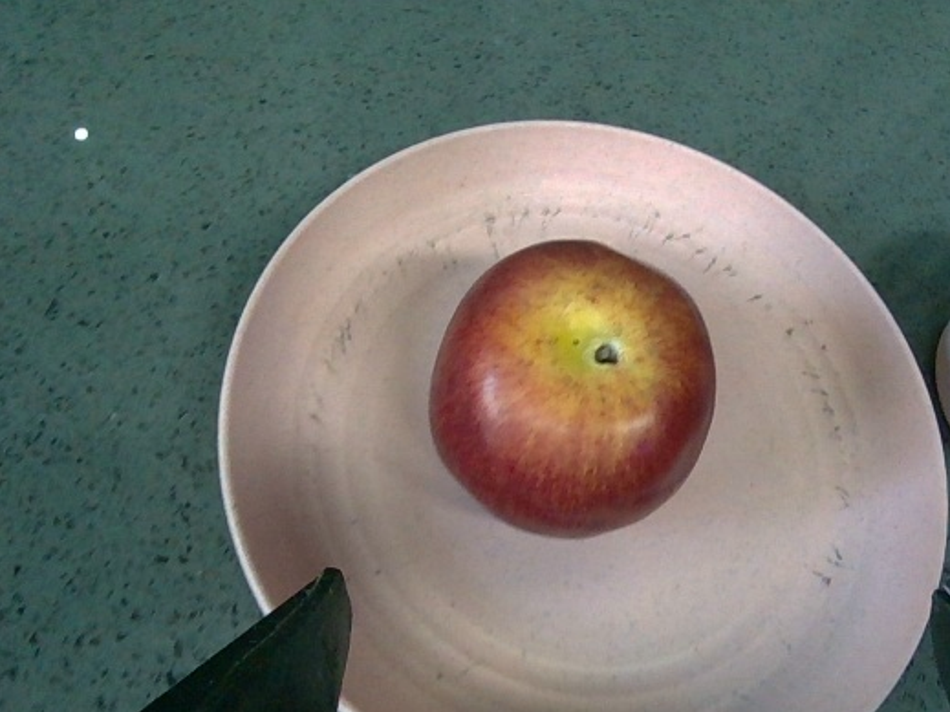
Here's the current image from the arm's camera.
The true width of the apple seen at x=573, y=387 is 7 centimeters.
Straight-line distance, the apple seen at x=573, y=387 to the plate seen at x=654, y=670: 10 centimeters.
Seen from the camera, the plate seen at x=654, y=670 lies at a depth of 22 centimeters.
